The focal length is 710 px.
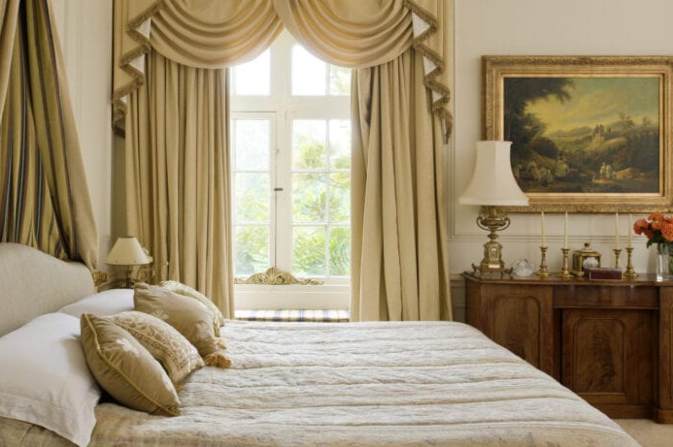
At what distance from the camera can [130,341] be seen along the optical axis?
92.2 inches

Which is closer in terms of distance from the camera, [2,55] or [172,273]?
[2,55]

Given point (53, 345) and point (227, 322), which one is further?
point (227, 322)

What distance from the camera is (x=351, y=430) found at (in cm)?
217

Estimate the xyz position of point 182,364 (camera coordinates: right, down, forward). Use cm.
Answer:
(-56, 51, 258)

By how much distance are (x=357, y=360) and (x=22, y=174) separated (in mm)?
1607

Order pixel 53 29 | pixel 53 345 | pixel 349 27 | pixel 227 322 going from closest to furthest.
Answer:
pixel 53 345 → pixel 53 29 → pixel 227 322 → pixel 349 27

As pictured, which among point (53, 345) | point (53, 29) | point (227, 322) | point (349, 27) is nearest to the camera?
point (53, 345)

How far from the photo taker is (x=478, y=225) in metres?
4.60

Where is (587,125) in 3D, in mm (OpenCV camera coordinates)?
(1561, -619, 4577)

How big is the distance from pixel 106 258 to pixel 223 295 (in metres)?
0.80

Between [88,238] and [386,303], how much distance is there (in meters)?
1.93

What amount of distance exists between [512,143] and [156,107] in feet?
7.35

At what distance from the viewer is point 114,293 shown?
3257 mm

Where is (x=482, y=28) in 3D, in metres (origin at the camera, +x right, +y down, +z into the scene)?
(0.92, -1.24, 4.55)

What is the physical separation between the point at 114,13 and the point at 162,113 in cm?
70

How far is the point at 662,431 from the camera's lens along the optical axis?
4.15 metres

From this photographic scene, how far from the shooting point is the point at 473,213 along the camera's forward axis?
4612mm

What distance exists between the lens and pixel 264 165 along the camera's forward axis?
473cm

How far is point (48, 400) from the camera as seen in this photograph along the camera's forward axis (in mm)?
2032

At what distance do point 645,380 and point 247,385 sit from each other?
276 centimetres

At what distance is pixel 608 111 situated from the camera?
4.58 m

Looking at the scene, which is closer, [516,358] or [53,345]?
[53,345]
